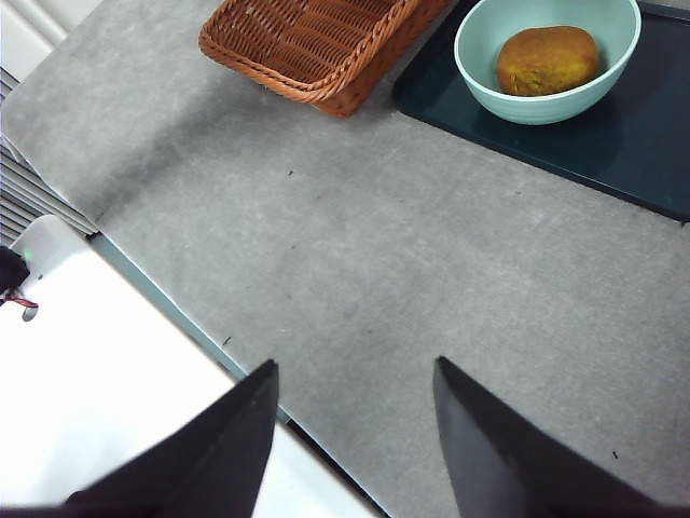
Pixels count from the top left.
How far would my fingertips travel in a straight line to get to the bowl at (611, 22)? 34.6 cm.
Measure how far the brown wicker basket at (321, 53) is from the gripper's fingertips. 42.6 cm.
